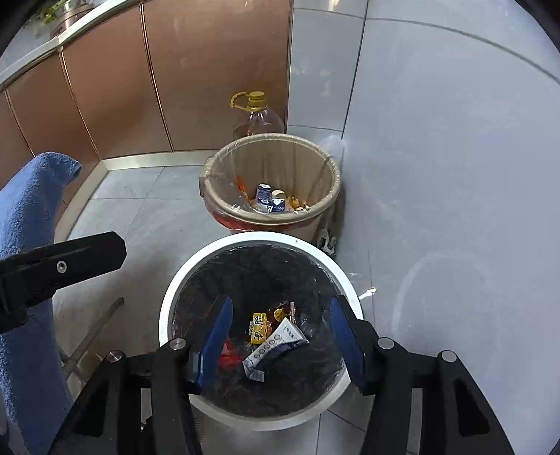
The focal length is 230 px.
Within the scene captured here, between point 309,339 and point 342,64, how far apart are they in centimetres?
54.6

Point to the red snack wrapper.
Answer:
(226, 355)

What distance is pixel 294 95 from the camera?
0.451m

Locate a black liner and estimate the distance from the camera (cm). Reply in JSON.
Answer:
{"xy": [254, 278], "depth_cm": 34.4}

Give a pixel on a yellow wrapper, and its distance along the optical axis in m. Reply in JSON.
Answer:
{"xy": [258, 327], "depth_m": 0.386}

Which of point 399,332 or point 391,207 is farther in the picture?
point 391,207

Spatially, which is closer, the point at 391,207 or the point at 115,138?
the point at 391,207

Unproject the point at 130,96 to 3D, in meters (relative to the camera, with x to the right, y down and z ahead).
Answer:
(-0.534, -0.484, 0.579)

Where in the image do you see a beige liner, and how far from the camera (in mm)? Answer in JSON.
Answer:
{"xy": [271, 178], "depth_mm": 607}

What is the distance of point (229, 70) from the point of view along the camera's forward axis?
540 mm

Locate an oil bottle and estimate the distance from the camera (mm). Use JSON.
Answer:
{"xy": [258, 116], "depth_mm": 575}

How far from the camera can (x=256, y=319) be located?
0.393 metres

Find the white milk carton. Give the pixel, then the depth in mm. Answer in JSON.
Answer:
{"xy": [274, 345], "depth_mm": 351}

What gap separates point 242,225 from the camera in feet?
1.269

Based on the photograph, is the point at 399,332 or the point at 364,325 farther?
the point at 399,332

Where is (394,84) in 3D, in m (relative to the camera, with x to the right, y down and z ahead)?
(0.142, -0.182, 0.216)

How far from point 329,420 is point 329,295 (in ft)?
1.132

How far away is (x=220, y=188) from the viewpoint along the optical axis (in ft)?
1.343

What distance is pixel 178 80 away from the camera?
0.557 meters

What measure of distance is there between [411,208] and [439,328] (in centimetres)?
11.7

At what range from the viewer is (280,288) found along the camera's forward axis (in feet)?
1.239

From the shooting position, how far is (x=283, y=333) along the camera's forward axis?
14.07 inches

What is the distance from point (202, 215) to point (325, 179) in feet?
1.406
